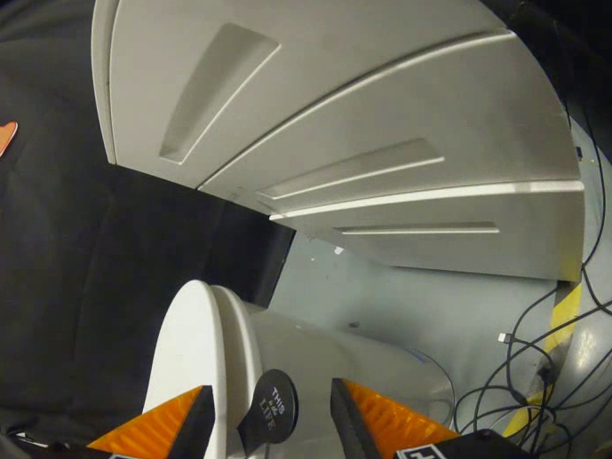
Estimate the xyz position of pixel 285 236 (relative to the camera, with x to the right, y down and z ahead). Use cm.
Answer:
(-8.4, 3.3, 120.8)

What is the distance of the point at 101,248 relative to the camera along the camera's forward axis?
0.789 meters

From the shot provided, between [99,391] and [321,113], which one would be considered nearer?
[321,113]

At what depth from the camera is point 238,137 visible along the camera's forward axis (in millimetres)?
231

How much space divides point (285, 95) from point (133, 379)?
1219mm

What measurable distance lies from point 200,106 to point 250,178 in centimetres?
13.9

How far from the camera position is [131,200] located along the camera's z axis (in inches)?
33.28

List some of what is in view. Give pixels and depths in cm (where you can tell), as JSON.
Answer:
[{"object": "white toilet", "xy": [342, 360]}, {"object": "grey floor", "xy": [403, 296], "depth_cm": 60.2}]

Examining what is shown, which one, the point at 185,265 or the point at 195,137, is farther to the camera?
the point at 185,265

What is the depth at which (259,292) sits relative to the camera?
1.170 metres

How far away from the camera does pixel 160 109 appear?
0.650ft

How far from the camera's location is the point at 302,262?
89.8 centimetres

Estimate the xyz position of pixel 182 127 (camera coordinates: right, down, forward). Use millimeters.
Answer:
(-103, -108, 227)

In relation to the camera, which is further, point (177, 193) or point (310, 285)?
point (177, 193)

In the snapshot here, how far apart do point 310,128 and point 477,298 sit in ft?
1.570

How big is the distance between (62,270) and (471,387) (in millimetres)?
1166

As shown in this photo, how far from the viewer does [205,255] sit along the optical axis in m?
1.017

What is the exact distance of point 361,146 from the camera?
0.199 metres
